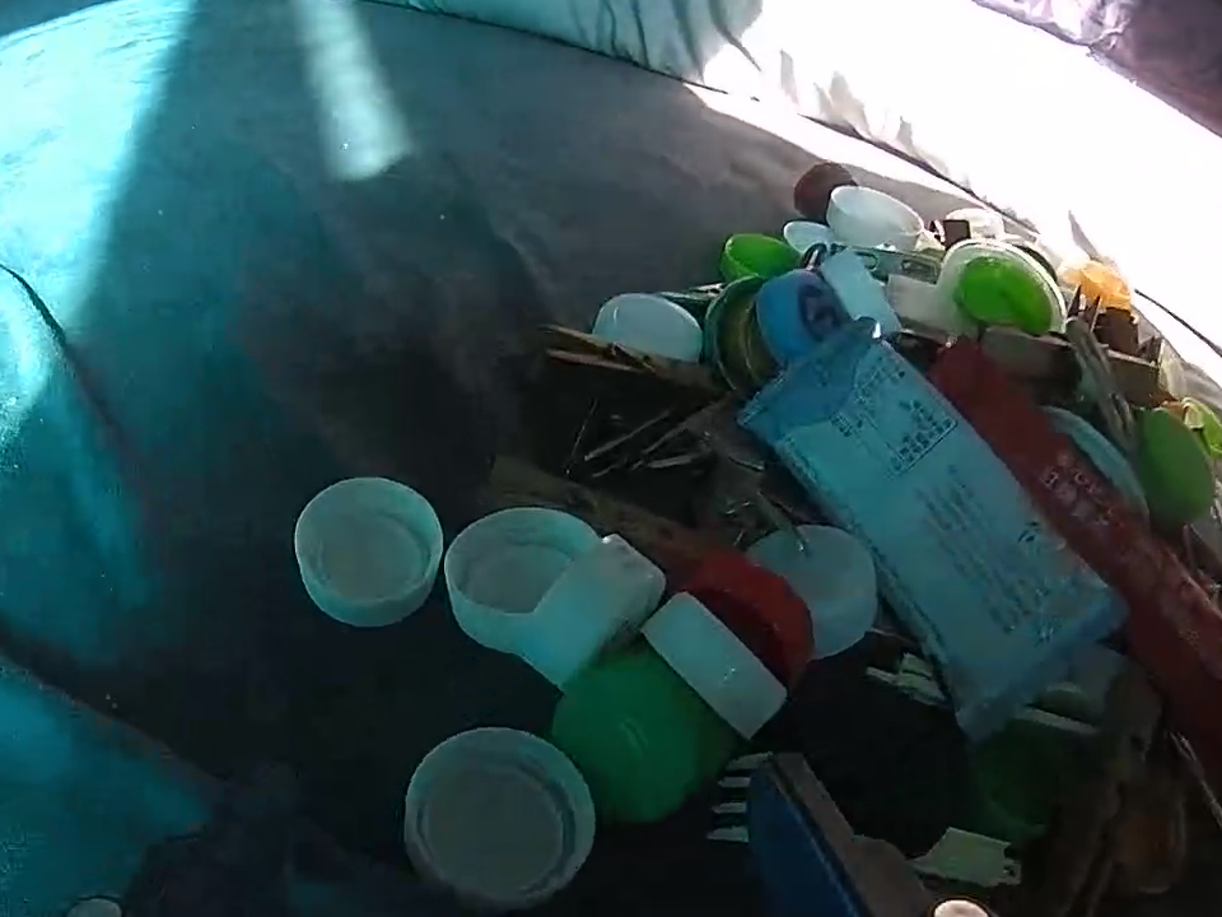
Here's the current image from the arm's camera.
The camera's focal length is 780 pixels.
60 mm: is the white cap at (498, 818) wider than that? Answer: No
